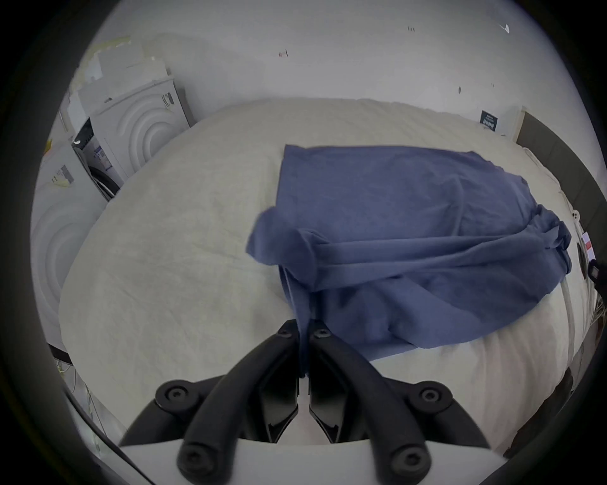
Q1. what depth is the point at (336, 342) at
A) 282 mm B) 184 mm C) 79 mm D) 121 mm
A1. C

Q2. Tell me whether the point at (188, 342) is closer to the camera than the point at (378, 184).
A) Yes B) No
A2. A

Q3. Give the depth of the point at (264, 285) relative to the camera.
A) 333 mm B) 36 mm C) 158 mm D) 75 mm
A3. C

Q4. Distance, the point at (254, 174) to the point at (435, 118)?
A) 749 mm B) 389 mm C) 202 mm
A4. A

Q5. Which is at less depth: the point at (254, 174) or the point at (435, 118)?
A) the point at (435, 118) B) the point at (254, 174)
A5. B

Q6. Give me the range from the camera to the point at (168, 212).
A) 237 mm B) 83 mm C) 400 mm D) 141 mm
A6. A

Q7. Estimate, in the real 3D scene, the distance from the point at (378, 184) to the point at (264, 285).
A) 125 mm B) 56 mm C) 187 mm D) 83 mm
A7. C

